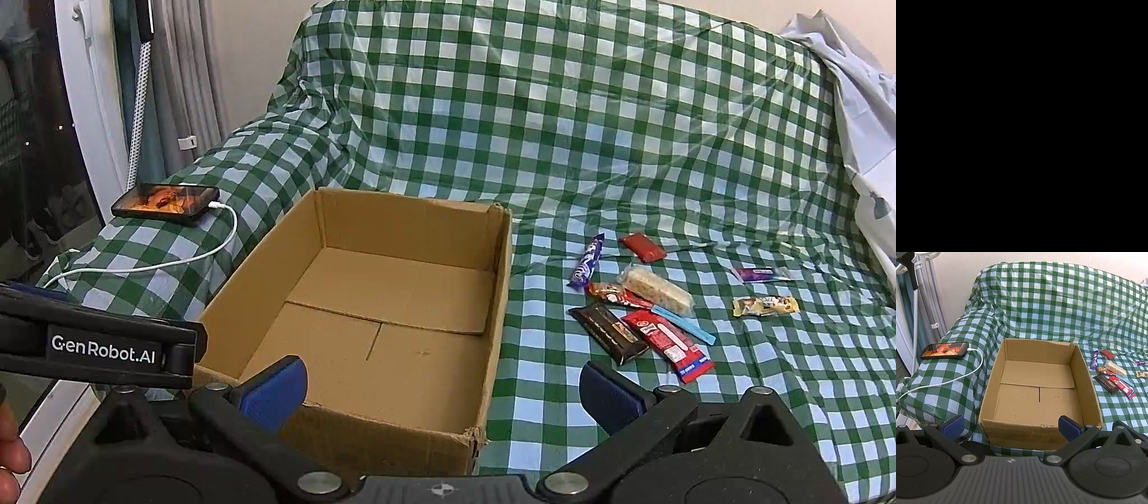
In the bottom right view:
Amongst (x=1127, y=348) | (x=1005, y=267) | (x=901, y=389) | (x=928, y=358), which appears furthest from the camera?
(x=1127, y=348)

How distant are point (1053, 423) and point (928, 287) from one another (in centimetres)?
102.3

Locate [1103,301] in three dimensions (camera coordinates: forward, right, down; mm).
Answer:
(626, 458, -423)

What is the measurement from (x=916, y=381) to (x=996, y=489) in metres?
0.367

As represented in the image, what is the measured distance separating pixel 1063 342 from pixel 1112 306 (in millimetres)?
485

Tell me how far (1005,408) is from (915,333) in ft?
2.062

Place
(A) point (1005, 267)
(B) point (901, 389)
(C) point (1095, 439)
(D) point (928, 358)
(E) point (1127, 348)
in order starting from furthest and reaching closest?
(E) point (1127, 348), (A) point (1005, 267), (D) point (928, 358), (B) point (901, 389), (C) point (1095, 439)

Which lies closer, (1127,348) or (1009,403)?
(1009,403)

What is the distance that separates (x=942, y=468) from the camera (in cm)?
4.5

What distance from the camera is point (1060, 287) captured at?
2.044 ft

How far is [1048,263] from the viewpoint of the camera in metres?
0.567

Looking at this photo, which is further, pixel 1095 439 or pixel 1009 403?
pixel 1009 403

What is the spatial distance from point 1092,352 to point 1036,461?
72.2 cm

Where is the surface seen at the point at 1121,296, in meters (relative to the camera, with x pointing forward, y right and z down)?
(0.589, 0.594, -0.477)

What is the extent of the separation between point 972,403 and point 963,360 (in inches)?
5.08

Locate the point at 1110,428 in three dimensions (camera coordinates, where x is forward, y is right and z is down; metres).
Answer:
(0.374, 0.283, 0.156)

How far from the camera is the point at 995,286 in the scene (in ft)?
2.076

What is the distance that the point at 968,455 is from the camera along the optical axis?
2.29 inches

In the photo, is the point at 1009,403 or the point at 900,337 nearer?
the point at 1009,403

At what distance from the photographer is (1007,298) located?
0.663m

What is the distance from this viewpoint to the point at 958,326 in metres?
0.524

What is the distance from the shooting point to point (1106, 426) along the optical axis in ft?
1.248

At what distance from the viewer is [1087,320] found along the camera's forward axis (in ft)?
2.254
